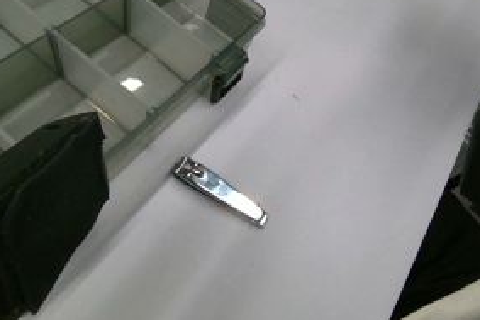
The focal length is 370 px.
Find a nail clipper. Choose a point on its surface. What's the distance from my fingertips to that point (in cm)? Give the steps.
Where the fingertips would meet: at (294, 132), depth ≈ 11.2 cm
Nail clipper: at (219, 192), depth ≈ 19.9 cm
Forward = object depth - fingertip depth = 19.9 - 11.2 = 8.7 cm
Right of the fingertips ≈ -3.2 cm
Down from the fingertips ≈ 3.4 cm
Distance = √(forward² + right² + down²) = √(8.7² + (-3.2)² + 3.4²) = 9.9 cm
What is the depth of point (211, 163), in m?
0.212
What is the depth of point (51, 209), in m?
0.068
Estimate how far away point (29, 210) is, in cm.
6.2
